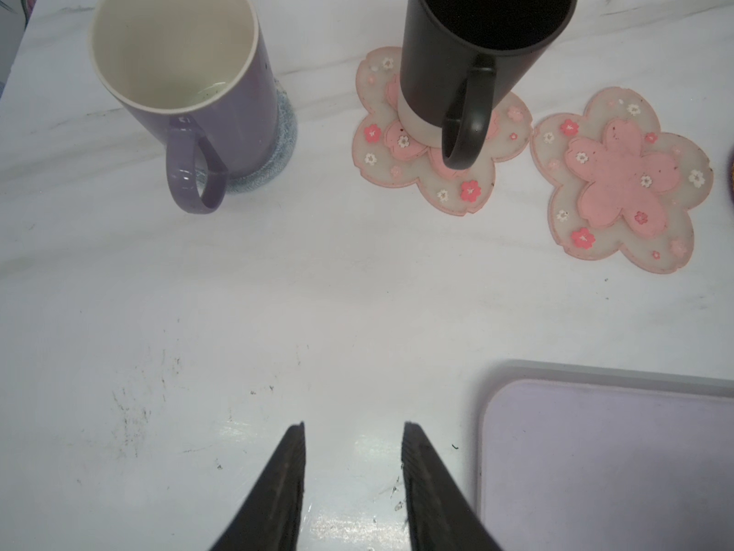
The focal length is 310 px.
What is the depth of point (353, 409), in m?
0.219
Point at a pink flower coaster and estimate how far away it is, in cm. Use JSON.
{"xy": [630, 175], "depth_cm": 25.6}
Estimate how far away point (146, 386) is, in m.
0.216
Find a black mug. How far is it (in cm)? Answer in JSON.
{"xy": [492, 54], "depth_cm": 15.0}
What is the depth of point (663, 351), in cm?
23.4
